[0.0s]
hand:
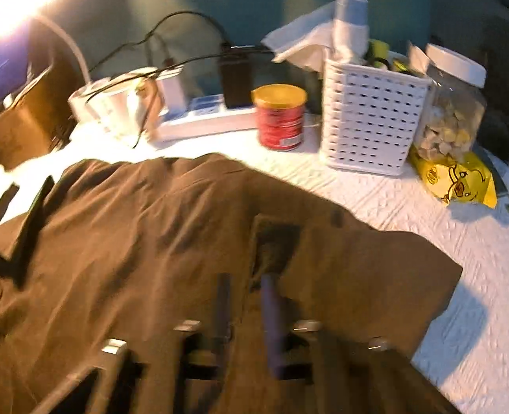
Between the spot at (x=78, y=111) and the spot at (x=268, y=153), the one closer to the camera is the spot at (x=268, y=153).
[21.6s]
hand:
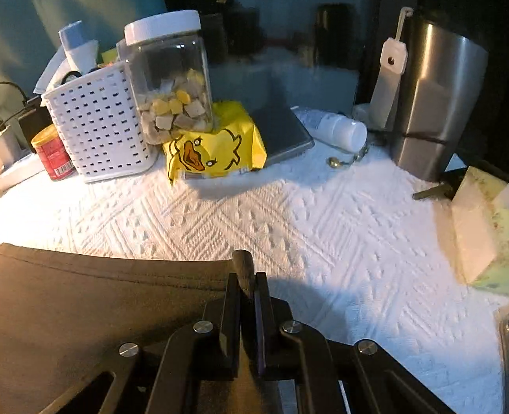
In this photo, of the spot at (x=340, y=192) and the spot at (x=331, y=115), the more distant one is the spot at (x=331, y=115).
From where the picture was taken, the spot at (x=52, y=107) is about 6.2 inches away.
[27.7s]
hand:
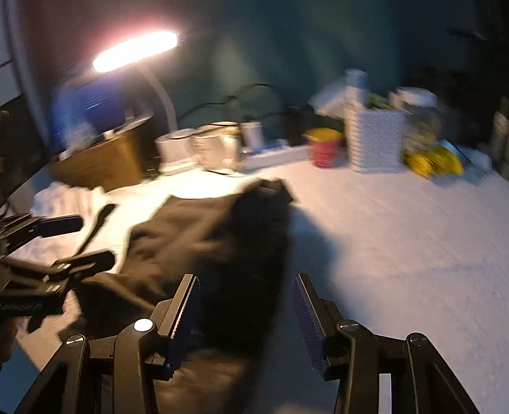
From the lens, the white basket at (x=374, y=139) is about 14.5 inches away.
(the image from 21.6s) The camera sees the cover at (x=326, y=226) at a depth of 6.7 inches.
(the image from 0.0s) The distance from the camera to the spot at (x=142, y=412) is 1.5 inches.
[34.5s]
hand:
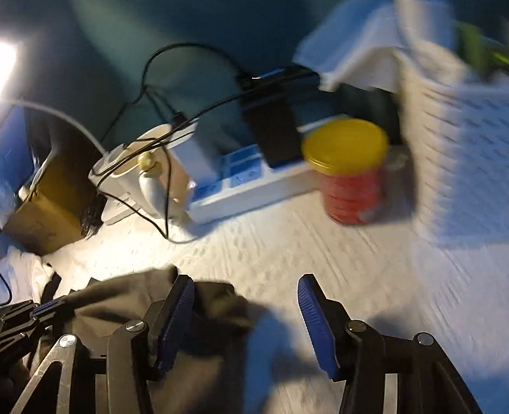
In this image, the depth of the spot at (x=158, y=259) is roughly 9.8 inches.
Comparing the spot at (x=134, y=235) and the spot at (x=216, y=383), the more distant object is the spot at (x=134, y=235).
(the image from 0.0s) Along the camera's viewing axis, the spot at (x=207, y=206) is 6.9 inches out.
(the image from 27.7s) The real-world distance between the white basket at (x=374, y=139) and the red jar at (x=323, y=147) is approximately 3.8 inches.
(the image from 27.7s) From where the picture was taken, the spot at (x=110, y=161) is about 19.0 inches away.
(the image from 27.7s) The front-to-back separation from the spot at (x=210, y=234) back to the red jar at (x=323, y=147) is 7.8 inches.
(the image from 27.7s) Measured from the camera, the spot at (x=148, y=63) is 16.3 inches away.
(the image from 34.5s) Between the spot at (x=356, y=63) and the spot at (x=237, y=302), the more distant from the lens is the spot at (x=237, y=302).
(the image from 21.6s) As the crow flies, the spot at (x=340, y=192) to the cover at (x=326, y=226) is 1.6 inches.
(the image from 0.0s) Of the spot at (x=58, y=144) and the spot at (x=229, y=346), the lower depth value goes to the spot at (x=229, y=346).
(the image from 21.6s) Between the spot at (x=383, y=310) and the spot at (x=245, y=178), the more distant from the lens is the spot at (x=245, y=178).
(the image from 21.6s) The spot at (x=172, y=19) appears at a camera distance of 5.4 inches.
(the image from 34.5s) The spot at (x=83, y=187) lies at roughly 14.8 inches from the camera.
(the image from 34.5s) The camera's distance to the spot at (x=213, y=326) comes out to 6.1 inches.
